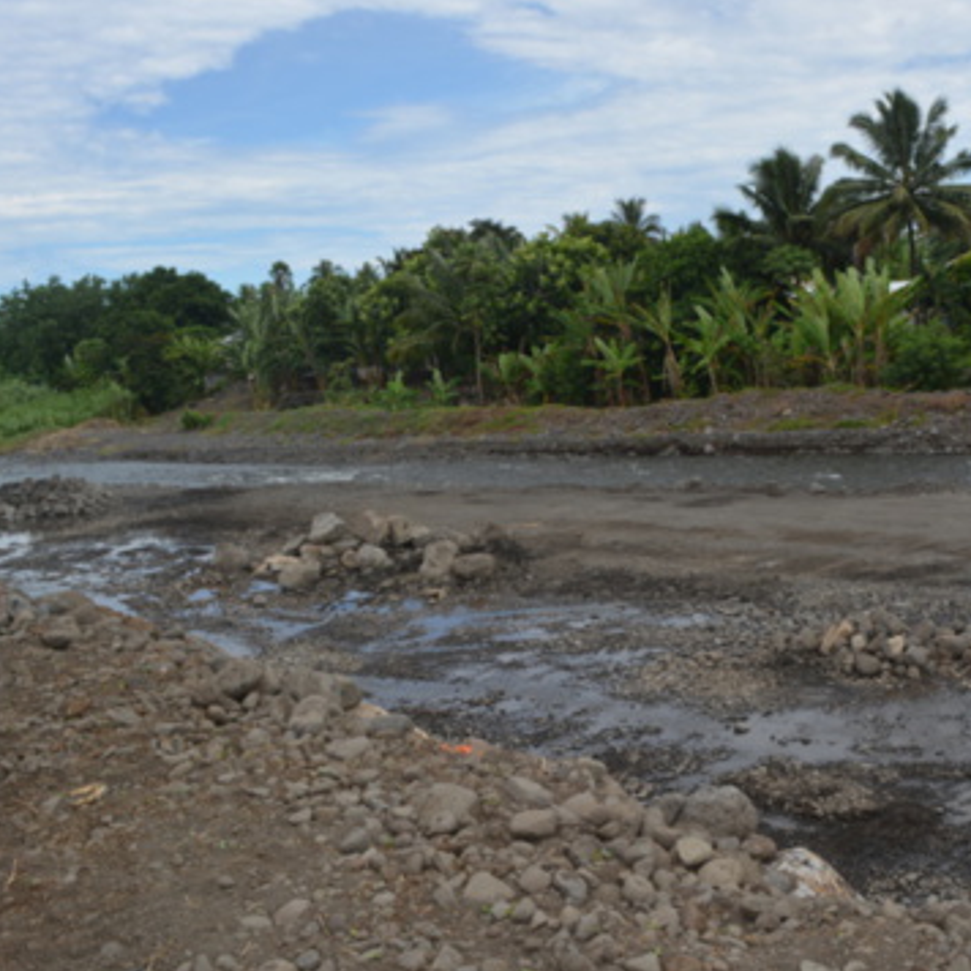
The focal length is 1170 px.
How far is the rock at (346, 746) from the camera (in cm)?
674.6
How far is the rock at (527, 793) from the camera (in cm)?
594.9
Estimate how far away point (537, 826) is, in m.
5.50
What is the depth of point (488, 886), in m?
4.93
